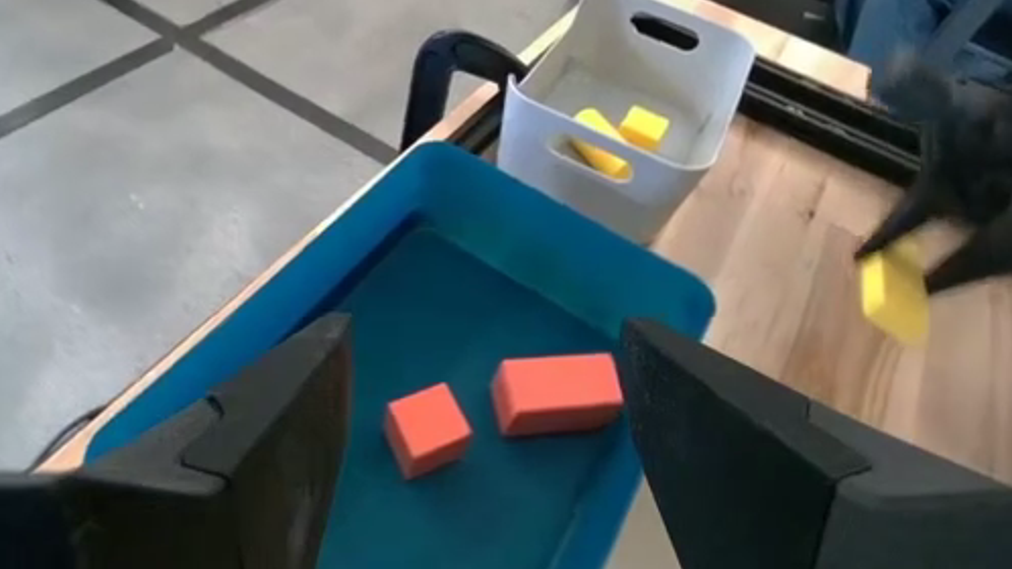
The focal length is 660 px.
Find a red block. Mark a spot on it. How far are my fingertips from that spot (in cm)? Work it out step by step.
Where the fingertips would meet: pixel (498, 349), depth ≈ 11.0 cm
Red block: pixel (557, 397), depth ≈ 32.7 cm
Ahead = object depth - fingertip depth = 32.7 - 11.0 = 21.7 cm
Right of the fingertips ≈ 5.0 cm
Down from the fingertips ≈ 6.2 cm
Straight-line distance = sqrt(ahead^2 + right^2 + down^2) = sqrt(21.7^2 + 5.0^2 + 6.2^2) = 23.1 cm
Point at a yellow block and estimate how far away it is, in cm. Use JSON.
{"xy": [598, 157], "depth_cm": 41.6}
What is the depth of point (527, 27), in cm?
225.9
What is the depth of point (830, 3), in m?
1.999
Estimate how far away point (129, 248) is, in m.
1.403
